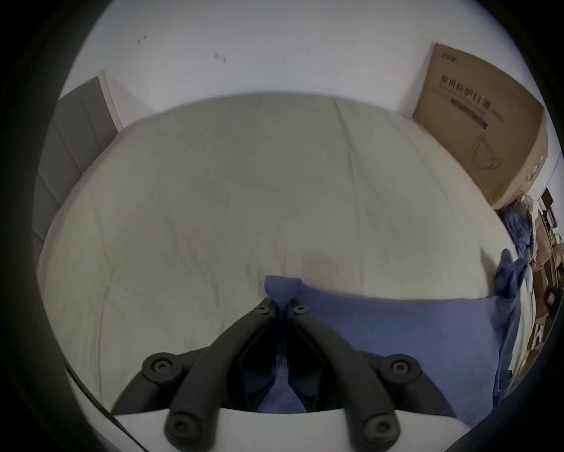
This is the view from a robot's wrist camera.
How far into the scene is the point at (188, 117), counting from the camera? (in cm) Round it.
Estimated at 37cm.

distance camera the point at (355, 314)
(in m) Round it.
0.13m or so.

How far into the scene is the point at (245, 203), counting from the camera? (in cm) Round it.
Around 19cm.

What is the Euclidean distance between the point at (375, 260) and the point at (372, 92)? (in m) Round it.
Estimated: 0.79m.

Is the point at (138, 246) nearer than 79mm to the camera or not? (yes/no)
No.

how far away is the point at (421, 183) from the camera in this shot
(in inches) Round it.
Estimated at 9in.

